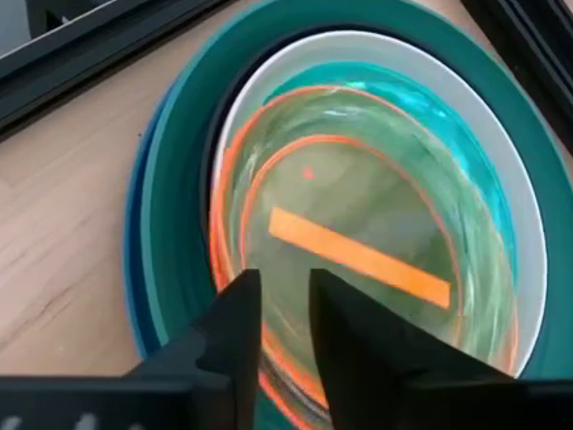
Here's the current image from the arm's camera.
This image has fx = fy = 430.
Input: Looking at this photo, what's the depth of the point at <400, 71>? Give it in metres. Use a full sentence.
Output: From the viewpoint of this photo, the point at <400, 71> is 0.217 metres away.
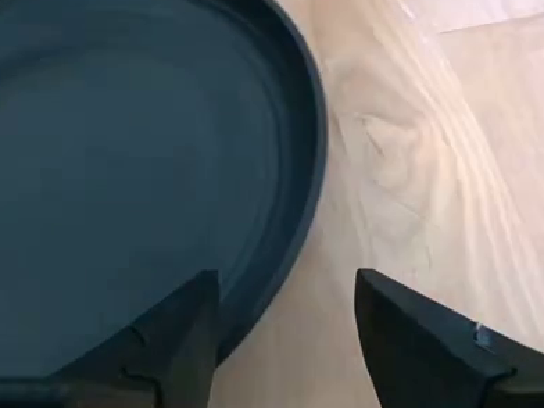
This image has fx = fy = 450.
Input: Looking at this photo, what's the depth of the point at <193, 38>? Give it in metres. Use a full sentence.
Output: From the viewpoint of this photo, the point at <193, 38> is 0.170 metres away.
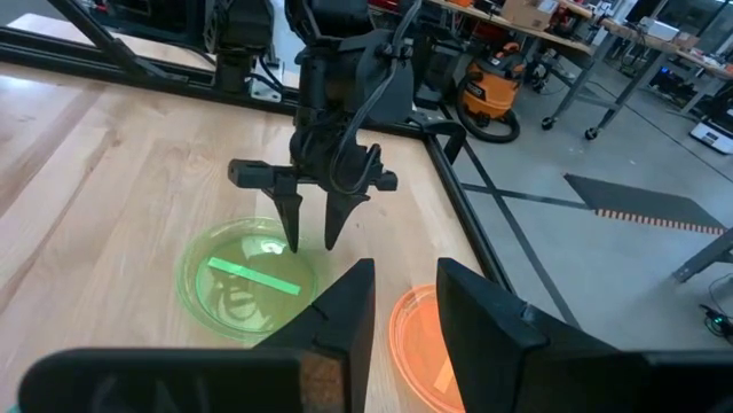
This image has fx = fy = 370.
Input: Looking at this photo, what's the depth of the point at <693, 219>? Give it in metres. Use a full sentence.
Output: From the viewpoint of this photo, the point at <693, 219> is 2.951 metres away.
